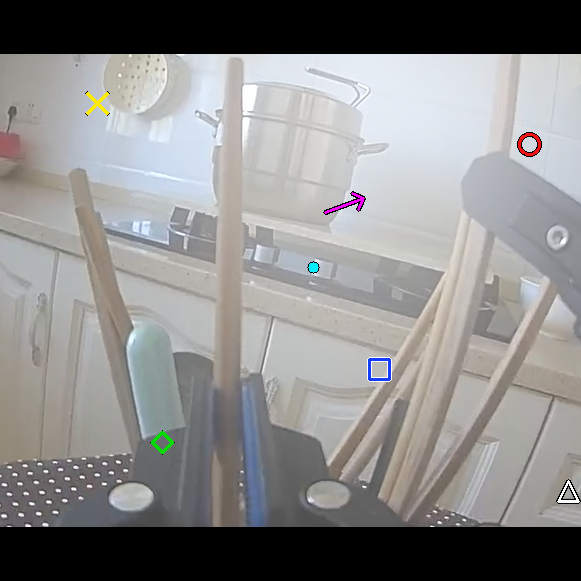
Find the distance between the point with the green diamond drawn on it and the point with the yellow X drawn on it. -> My estimate is 157.1 cm.
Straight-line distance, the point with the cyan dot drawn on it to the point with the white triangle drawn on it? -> Roughly 52.3 cm.
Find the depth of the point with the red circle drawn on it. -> Its depth is about 108.2 cm.
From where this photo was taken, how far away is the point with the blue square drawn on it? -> The camera is 68.4 cm from the point with the blue square drawn on it.
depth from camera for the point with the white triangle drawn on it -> Looks like 61.7 cm.
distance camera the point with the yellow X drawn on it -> Its depth is about 144.4 cm.
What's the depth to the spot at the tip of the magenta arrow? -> Depth: 122.7 cm.
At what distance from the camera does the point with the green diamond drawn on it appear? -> Around 10.0 cm.
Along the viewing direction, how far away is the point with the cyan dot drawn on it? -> Its depth is about 83.7 cm.
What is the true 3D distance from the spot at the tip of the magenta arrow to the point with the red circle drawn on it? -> Roughly 42.0 cm.
